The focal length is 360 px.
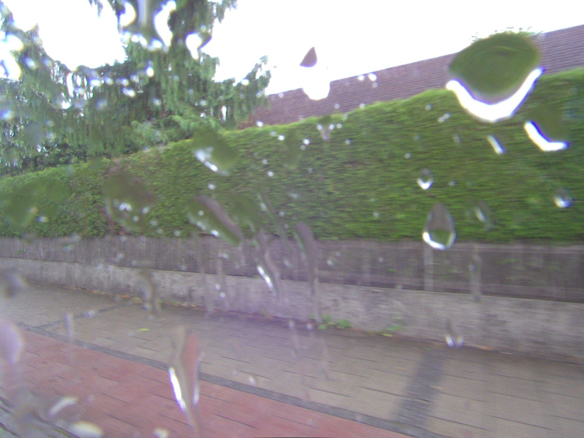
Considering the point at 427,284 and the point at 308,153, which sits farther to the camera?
the point at 308,153

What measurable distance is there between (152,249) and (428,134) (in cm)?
485

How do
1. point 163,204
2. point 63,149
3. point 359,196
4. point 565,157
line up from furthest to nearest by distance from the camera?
point 63,149 > point 163,204 > point 359,196 > point 565,157

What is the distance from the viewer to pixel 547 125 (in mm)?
3380

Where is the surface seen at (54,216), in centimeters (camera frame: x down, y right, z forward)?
(-4, -528, 796)

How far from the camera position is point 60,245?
26.4ft

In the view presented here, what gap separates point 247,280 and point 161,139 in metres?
4.04

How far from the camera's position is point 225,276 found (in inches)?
211

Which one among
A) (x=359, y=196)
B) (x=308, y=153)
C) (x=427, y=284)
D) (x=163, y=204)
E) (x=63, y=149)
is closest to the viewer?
(x=427, y=284)

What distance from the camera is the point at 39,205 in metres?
8.38

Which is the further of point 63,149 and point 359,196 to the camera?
point 63,149

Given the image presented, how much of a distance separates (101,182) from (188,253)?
2.55 m

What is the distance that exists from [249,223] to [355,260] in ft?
5.35

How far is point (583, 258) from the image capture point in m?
3.54

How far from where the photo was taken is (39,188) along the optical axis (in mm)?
8368

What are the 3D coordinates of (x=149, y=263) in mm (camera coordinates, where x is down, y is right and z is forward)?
(764, -2538, 6363)

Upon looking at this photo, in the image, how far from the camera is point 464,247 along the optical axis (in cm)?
376

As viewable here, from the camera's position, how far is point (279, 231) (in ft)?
15.9

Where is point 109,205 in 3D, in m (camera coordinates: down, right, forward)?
(-0.26, -3.55, 6.96)

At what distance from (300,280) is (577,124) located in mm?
3286

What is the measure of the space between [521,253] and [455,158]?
1.11m

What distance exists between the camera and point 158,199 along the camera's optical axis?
6.15 meters
